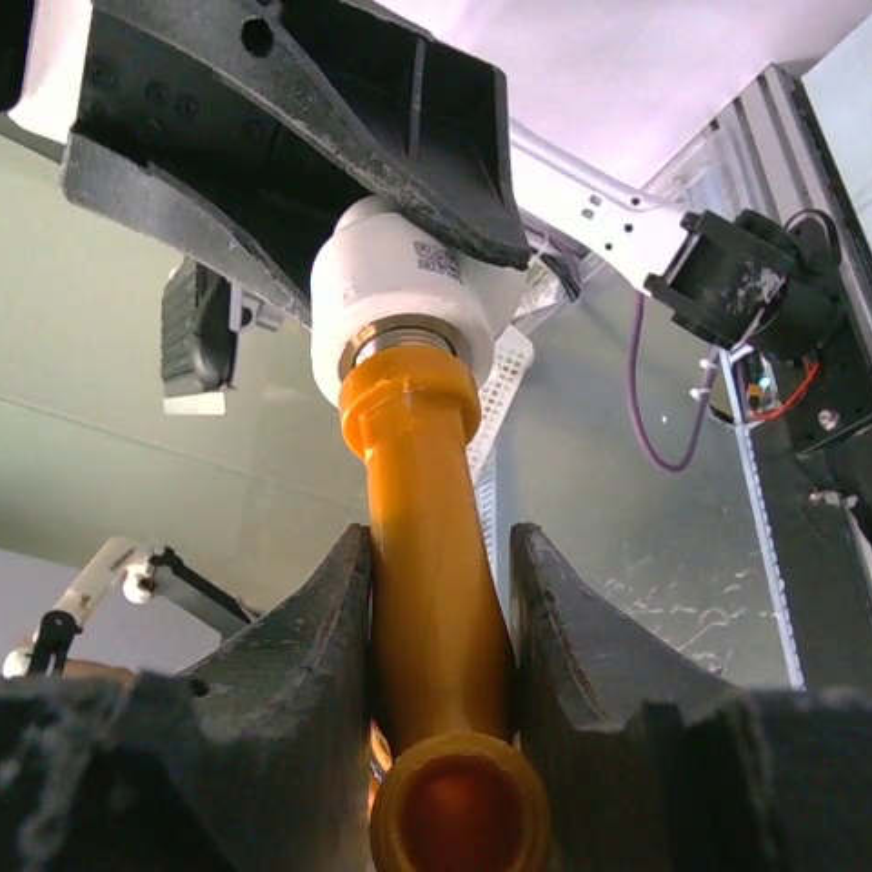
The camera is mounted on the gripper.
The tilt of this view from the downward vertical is 65°.
